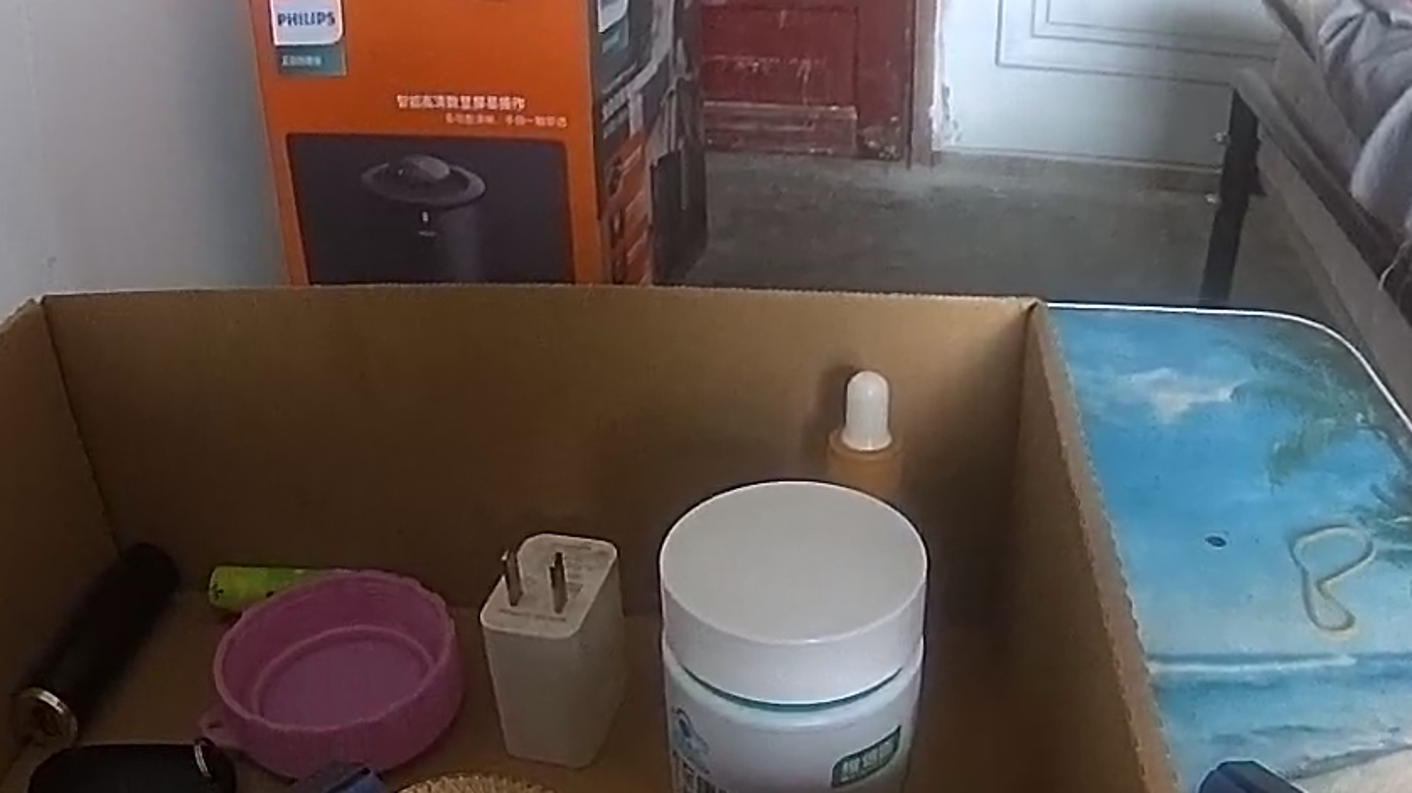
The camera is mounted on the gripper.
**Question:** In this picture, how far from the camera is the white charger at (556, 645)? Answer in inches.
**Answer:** Around 11.9 inches.

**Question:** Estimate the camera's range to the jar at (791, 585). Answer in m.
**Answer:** Around 0.213 metres.

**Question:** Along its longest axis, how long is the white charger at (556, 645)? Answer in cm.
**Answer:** Around 6.1 centimetres.

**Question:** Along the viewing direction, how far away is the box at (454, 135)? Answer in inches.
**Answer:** Around 50.1 inches.

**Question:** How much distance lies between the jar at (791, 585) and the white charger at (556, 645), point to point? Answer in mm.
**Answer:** Around 108 millimetres.

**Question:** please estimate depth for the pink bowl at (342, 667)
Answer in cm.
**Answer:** Around 33.7 centimetres.

